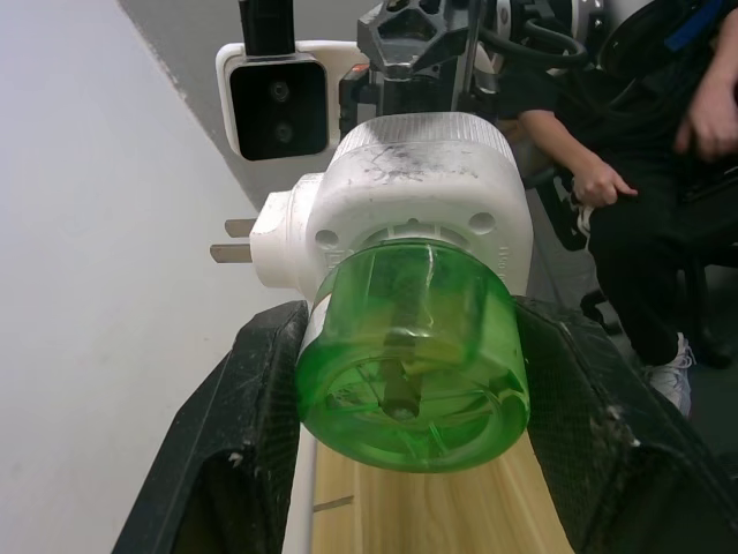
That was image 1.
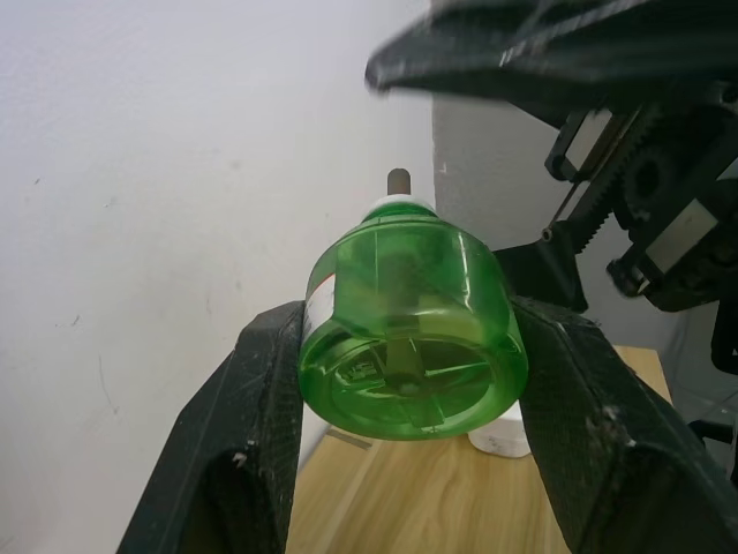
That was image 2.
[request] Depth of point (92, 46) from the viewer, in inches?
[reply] 8.2 inches
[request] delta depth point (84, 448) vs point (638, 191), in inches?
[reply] 3.9 inches
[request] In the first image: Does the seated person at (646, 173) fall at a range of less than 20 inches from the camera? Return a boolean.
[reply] False
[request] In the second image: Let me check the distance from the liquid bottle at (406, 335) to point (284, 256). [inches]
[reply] 11.4 inches
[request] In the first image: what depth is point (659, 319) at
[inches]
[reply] 36.7 inches
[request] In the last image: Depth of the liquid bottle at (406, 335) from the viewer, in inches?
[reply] 2.9 inches
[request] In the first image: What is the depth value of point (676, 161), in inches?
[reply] 36.7 inches
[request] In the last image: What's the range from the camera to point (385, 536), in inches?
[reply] 11.9 inches
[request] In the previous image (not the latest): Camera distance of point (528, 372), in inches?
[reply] 3.3 inches
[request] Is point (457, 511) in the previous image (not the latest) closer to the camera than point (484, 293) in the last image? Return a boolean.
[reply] False
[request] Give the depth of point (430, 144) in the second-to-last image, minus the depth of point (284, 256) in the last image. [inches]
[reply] -10.0 inches
